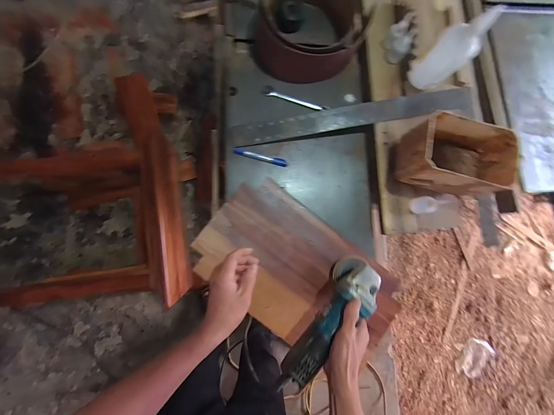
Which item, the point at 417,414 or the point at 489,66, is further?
the point at 417,414

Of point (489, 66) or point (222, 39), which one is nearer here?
point (222, 39)

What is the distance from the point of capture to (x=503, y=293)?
1.643 metres

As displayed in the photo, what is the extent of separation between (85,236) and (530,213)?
9.449 feet

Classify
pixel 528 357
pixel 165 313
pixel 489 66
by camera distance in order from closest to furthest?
pixel 489 66 → pixel 165 313 → pixel 528 357

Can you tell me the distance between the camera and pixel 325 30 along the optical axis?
62.7cm

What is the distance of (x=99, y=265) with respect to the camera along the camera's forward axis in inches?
49.31

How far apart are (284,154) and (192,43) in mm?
1227

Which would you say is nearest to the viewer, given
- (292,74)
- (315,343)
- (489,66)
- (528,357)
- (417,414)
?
(315,343)

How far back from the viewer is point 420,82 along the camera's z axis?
574 millimetres

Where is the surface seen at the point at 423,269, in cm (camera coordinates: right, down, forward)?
(99.7, 42.3, 160.6)

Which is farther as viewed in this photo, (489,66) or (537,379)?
(537,379)

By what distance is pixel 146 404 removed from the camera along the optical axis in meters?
0.309

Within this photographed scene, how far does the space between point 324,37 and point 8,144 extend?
1677mm

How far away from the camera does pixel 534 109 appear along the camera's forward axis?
881 millimetres

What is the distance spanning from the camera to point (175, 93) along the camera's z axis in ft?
4.310

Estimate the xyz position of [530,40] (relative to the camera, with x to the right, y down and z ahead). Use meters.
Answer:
(0.953, -0.627, 0.889)

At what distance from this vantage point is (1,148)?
122.0 centimetres

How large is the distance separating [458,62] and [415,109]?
11.6 centimetres

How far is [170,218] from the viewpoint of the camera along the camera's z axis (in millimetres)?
966

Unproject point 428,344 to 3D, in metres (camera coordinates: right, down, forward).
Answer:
(0.991, 0.897, 1.548)

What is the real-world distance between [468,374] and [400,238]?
99.7 centimetres

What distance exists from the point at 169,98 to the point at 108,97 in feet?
1.022
